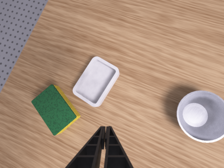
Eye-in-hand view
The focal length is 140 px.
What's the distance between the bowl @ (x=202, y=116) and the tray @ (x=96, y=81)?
distance from the bowl @ (x=202, y=116) to the tray @ (x=96, y=81) is roughly 0.242m
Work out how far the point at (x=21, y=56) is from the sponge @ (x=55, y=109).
The point at (x=21, y=56) and the sponge @ (x=55, y=109) sit about 0.193m from each other.
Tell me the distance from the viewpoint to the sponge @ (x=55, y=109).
Measured from the camera, the sponge @ (x=55, y=109) is 0.302m away.
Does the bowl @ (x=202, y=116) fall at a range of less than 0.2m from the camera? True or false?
false
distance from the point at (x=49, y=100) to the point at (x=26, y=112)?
The point at (x=49, y=100) and the point at (x=26, y=112) are 0.087m apart.
